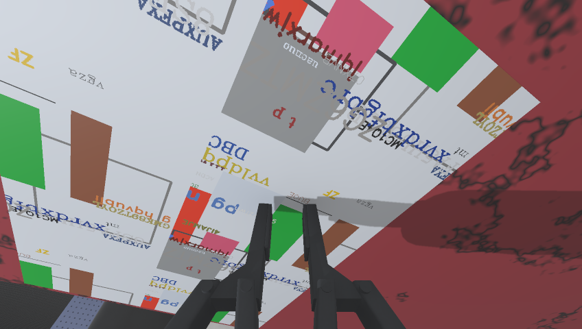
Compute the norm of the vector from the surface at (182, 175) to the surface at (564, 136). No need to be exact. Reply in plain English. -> Just about 8 in.
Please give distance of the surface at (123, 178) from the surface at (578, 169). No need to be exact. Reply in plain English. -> It comes to 10 in.
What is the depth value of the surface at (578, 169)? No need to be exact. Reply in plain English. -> It's roughly 5 in from the lens.
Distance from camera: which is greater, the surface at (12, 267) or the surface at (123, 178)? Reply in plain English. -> The surface at (12, 267).
